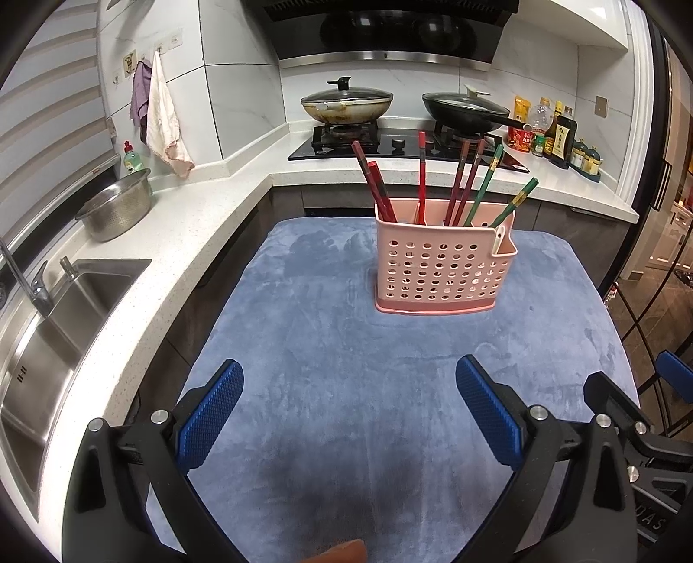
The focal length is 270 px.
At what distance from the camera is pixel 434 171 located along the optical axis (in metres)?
0.62

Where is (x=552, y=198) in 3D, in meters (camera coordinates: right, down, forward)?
(0.606, -0.243, 0.584)

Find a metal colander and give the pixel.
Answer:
(116, 208)

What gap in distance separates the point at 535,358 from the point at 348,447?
0.27 m

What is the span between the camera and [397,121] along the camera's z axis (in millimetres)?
1011

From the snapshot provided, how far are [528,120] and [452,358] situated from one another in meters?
1.23

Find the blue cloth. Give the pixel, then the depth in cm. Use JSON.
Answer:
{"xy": [346, 346], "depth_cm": 33.9}

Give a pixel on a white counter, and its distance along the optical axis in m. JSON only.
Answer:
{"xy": [173, 242], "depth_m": 0.449}

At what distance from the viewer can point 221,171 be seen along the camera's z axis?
67.1cm

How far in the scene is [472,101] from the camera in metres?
0.67

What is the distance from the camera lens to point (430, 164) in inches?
25.89

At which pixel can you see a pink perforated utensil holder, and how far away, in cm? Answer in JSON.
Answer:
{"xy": [441, 269], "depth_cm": 30.9}

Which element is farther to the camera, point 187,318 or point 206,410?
point 187,318

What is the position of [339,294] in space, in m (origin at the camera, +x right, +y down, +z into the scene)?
(-0.011, 0.020, 0.406)

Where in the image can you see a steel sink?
(65, 328)

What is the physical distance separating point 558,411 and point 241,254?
2.162 ft

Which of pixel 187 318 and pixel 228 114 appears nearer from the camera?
pixel 187 318

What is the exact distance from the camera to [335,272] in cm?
44.1

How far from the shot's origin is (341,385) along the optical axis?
0.30 metres

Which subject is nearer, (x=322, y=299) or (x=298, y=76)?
(x=322, y=299)

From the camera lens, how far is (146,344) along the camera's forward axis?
0.947 ft

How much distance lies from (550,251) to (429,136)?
0.70m
